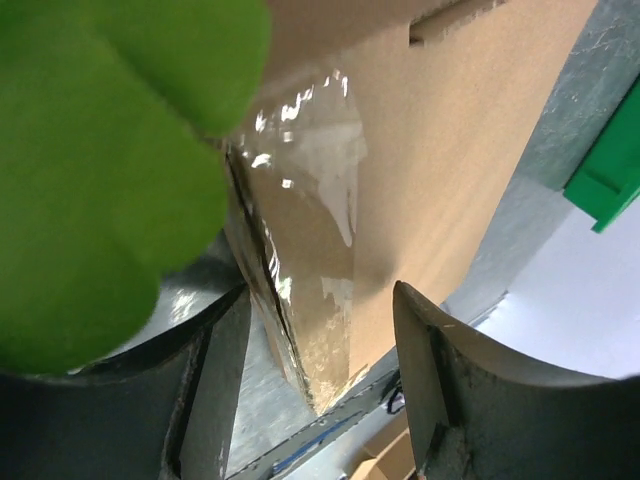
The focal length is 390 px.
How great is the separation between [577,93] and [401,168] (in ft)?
0.781

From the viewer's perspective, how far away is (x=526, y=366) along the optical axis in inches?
2.82

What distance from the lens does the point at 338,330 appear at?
6.06 inches

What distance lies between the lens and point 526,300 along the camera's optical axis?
77.5 centimetres

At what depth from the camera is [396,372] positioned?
501 mm

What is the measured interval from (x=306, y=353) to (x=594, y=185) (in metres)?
0.424

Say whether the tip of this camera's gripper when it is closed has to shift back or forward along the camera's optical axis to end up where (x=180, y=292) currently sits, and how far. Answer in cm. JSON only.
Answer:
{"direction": "back", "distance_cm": 2.0}

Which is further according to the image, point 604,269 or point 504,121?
point 604,269

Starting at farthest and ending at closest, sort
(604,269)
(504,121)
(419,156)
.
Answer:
(604,269) → (504,121) → (419,156)

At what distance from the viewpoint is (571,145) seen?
14.01 inches

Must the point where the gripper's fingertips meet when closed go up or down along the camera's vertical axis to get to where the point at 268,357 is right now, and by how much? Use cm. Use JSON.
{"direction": "down", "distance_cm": 4.3}

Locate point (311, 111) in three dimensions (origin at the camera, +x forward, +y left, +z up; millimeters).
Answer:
(72, 3, 24)

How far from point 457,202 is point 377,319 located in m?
0.064

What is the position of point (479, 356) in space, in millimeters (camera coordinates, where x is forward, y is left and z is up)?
(79, -31, -23)

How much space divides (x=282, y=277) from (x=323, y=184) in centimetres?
2.8

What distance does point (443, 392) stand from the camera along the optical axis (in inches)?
3.29

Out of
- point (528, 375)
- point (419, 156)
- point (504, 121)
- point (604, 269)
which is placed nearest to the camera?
point (528, 375)

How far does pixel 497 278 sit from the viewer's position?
1.906ft

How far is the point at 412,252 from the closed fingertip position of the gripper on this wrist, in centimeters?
4.1

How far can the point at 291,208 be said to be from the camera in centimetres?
8.6

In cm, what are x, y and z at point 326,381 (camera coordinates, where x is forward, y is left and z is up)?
(18.4, 0.0, -6.6)

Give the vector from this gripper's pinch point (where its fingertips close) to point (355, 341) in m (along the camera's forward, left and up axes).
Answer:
(0.028, -0.016, -0.026)

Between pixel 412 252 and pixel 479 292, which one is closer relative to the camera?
pixel 412 252

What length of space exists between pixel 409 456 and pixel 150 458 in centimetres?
96.4

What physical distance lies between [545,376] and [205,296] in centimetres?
11.0

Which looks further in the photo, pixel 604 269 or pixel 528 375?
pixel 604 269

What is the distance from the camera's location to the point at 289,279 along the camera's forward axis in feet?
0.344
